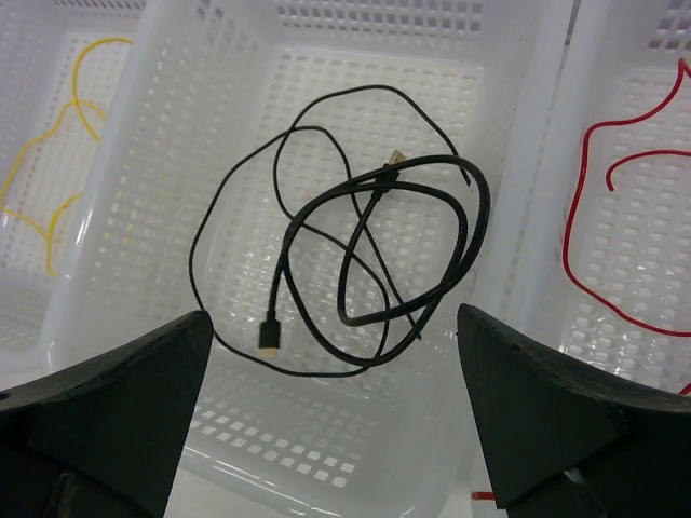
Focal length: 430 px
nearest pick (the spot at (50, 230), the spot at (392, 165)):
the spot at (392, 165)
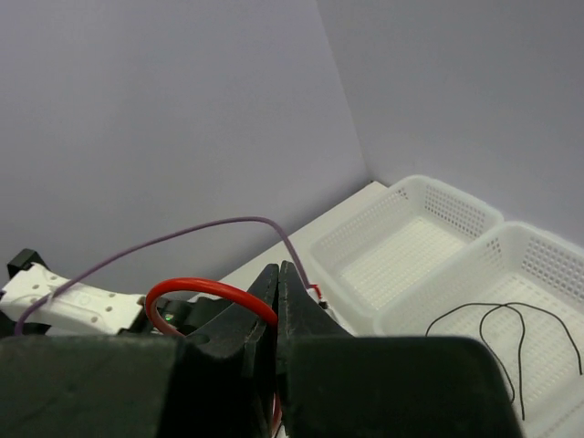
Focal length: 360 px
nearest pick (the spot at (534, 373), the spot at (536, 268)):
the spot at (534, 373)
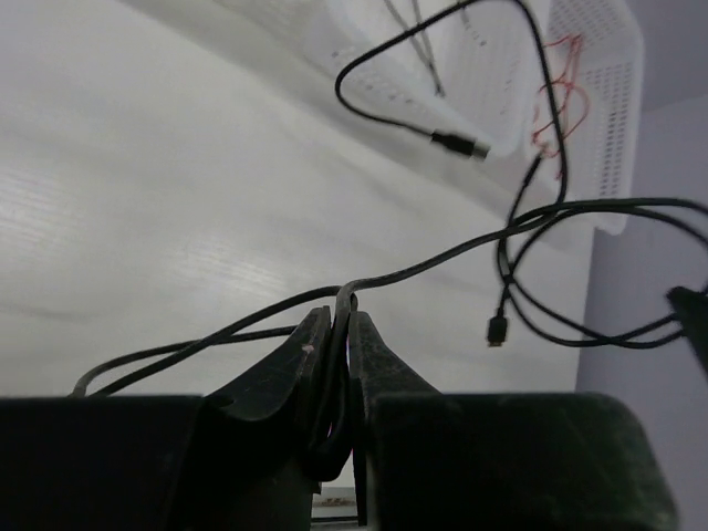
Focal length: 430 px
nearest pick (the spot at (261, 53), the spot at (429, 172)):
the spot at (261, 53)
